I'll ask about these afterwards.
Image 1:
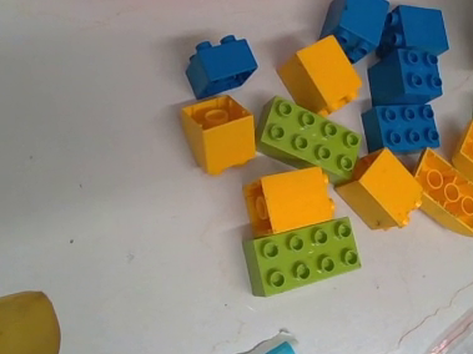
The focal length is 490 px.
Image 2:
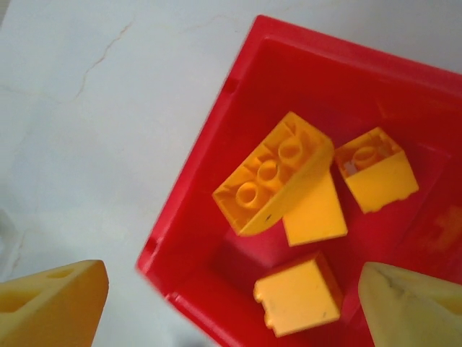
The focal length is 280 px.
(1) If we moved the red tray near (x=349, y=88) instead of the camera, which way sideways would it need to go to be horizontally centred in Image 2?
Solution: left
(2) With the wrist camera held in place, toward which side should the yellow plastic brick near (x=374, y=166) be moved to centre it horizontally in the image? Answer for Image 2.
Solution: left
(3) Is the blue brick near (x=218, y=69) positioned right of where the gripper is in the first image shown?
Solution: No
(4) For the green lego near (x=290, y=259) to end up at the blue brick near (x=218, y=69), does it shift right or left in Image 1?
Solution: left
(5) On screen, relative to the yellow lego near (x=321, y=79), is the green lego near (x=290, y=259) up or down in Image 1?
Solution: down
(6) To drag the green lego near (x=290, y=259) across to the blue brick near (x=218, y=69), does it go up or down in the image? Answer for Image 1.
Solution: up
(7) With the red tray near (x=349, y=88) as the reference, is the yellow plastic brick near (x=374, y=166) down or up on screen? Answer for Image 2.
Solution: down
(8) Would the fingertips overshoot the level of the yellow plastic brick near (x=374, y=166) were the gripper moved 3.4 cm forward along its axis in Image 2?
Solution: No
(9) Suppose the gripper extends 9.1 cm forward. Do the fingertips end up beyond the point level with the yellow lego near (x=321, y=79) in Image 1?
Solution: No
